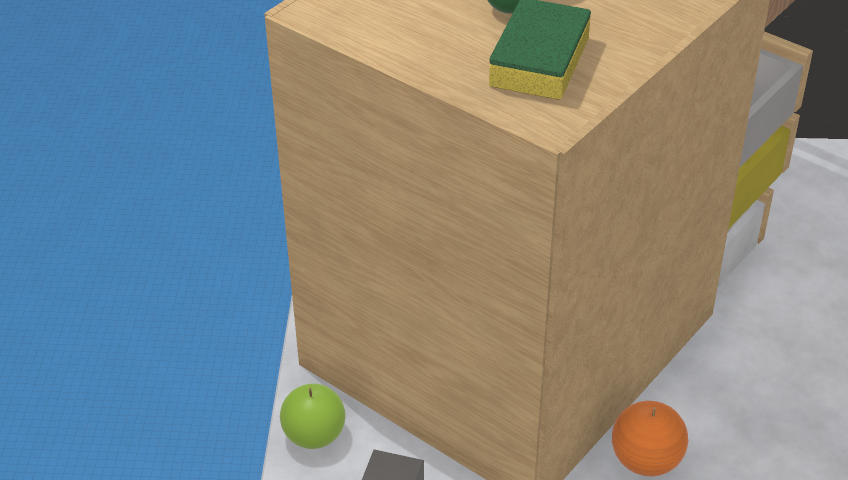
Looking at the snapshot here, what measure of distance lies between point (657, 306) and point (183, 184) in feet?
4.879

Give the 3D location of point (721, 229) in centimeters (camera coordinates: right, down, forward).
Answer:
(29.3, -1.0, 141.2)

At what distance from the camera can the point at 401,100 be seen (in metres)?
1.124

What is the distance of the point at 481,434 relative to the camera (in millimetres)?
1314

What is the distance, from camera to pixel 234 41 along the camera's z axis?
3.016m

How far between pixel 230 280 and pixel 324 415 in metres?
1.166

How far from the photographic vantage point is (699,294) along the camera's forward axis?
1445 millimetres

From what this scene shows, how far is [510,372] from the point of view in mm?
1231

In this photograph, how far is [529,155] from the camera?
106.3 centimetres

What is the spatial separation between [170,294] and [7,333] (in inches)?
10.85

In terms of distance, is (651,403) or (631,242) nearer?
(631,242)

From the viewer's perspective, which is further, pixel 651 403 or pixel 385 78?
pixel 651 403

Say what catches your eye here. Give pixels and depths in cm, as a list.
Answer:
- sponge [539,48]: 109.4 cm

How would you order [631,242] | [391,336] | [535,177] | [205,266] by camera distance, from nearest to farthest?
[535,177]
[631,242]
[391,336]
[205,266]

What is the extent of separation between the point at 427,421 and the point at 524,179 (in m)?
0.363

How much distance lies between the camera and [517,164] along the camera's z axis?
1078 millimetres

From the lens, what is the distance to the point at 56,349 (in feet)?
7.761

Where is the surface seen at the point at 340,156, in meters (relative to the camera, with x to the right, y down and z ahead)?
(-0.071, -0.071, 1.218)
